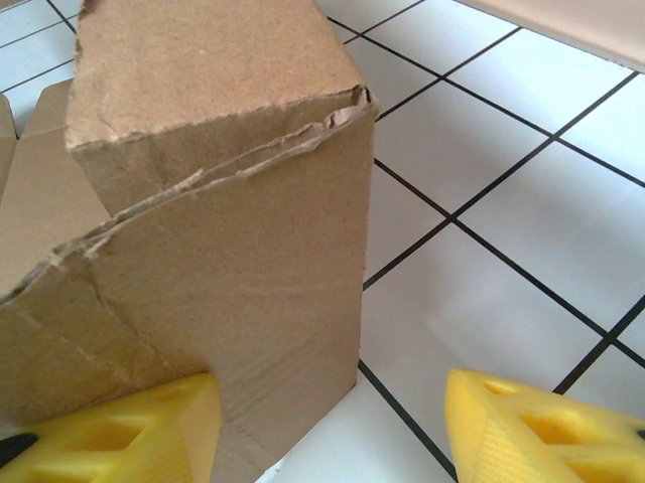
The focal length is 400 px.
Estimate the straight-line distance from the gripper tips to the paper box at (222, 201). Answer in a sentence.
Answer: The distance from the fingertips to the paper box at (222, 201) is 2 in.
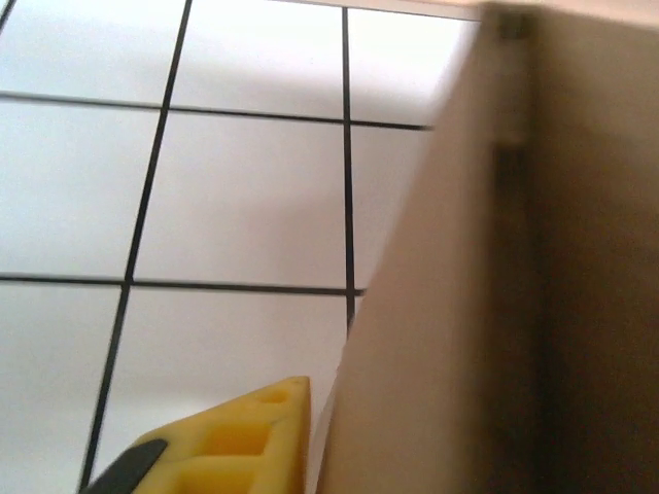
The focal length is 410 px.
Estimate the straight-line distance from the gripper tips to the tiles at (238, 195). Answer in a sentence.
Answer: The distance from the fingertips to the tiles at (238, 195) is 5 in.
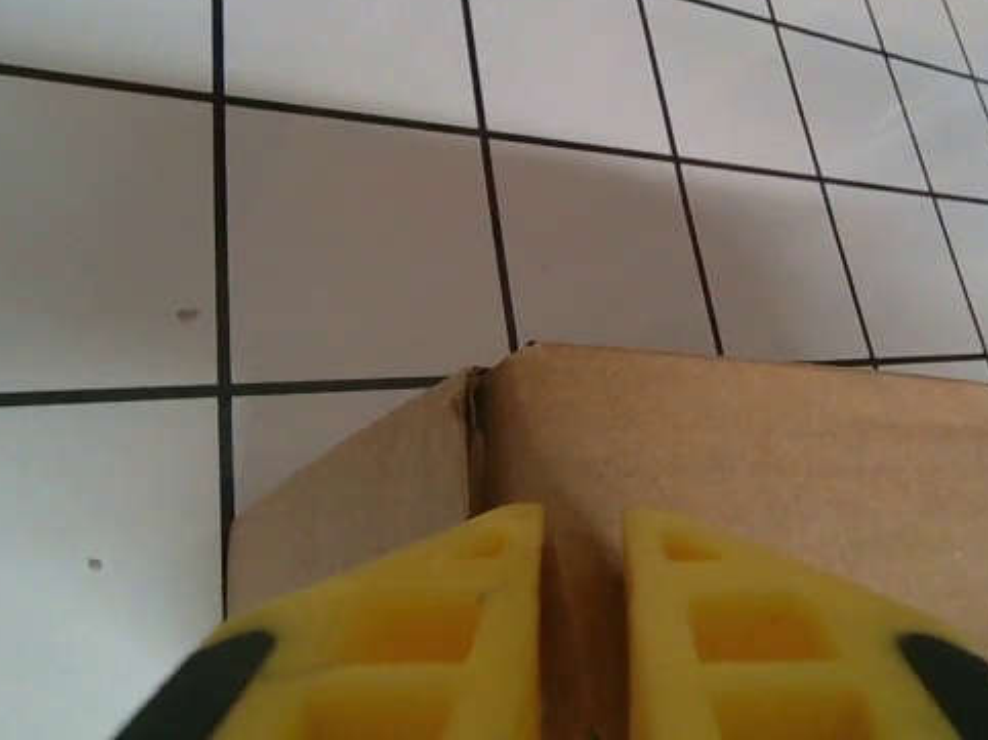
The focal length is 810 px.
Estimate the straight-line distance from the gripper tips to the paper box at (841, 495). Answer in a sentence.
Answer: The distance from the fingertips to the paper box at (841, 495) is 2 in.
